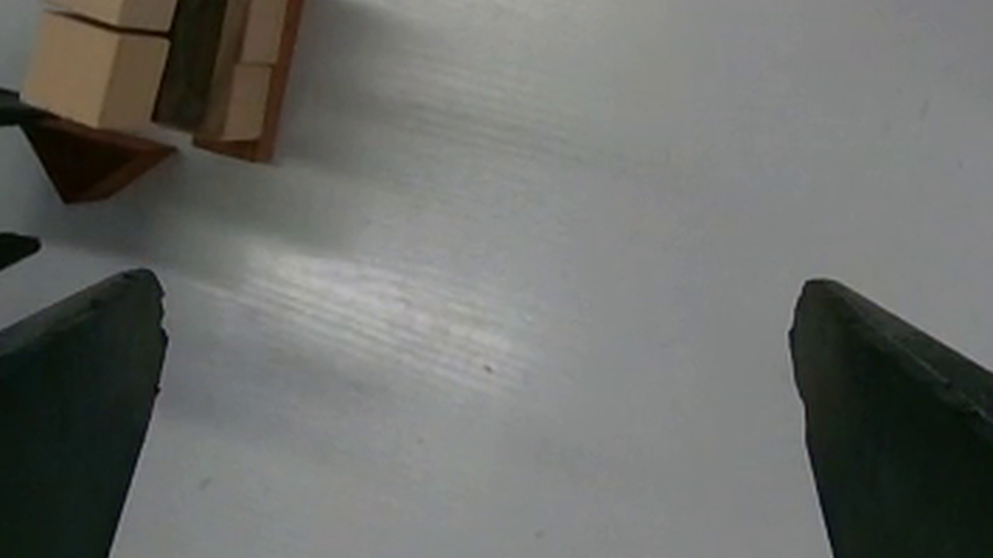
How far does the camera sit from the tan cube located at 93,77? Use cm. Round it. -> 34cm, roughly.
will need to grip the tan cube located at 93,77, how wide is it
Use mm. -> Somewhere near 37mm.
